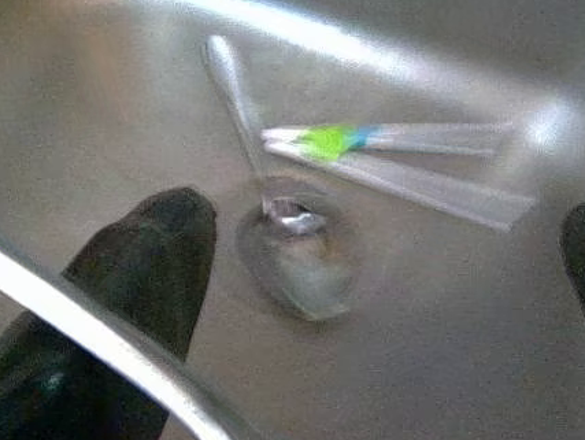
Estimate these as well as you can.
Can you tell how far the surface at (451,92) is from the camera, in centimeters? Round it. 34
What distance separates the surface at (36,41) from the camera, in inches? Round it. 12
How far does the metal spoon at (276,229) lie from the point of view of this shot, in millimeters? 296
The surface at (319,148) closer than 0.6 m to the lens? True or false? True
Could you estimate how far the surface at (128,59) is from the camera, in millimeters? 321
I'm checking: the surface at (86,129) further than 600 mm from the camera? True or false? False
